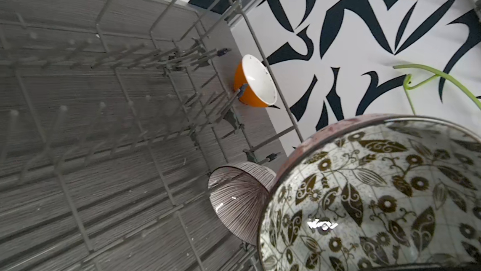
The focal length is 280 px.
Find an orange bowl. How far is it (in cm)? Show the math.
Location: (259, 96)
Edge pixels: (242, 59), (264, 107)
Size in the image = √((264 - 242)² + (107 - 59)²) = 53 px
Physical size ≈ 10.5 cm
Depth = focal length × physical size / size in the image = 280 × 10.5 / 53 = 55.5 cm
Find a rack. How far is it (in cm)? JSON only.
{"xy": [169, 113], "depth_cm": 45.3}
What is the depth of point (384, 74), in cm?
61.5
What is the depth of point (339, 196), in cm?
18.4
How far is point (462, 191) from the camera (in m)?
0.149
